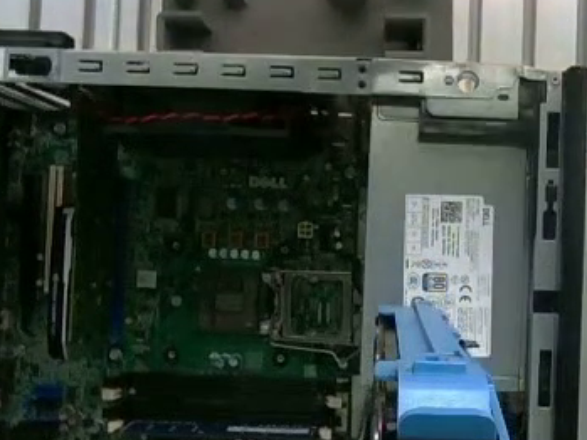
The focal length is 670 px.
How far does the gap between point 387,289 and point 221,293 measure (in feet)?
0.59

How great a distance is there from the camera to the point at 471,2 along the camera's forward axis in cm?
47.7

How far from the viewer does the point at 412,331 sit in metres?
0.18

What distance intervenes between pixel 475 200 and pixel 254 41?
0.779 ft

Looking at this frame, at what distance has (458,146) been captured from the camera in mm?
316

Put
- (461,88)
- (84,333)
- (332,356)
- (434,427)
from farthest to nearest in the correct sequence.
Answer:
(332,356) → (84,333) → (461,88) → (434,427)

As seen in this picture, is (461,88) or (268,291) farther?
(268,291)

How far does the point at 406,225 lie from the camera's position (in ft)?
1.04

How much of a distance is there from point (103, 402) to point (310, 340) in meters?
0.15

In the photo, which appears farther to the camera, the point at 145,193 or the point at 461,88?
the point at 145,193

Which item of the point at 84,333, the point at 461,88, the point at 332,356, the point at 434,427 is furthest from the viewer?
the point at 332,356

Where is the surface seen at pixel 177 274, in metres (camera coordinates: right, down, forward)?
(-0.078, 0.038, 0.475)

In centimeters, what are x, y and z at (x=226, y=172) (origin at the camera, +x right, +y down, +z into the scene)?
(-4.5, -3.3, 47.2)

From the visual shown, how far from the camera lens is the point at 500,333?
309 mm

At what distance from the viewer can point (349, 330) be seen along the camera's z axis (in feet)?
1.48

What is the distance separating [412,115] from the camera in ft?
1.05

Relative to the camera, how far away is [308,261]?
0.46 m

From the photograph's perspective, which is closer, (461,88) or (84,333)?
(461,88)

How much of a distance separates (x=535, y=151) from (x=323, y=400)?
0.23 meters

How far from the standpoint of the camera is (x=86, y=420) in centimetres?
47.8

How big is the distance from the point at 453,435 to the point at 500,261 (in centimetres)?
20.4

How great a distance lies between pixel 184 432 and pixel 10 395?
0.13m

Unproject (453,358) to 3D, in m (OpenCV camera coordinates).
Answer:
(0.036, 0.031, 0.147)
